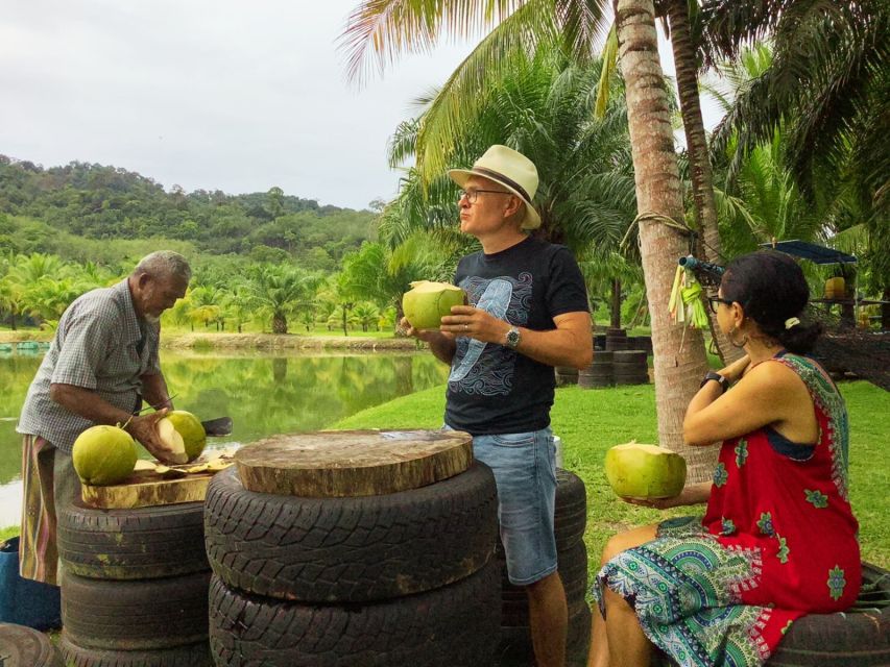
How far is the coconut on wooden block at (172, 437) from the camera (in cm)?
353.1
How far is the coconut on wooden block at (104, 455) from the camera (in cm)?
305.9
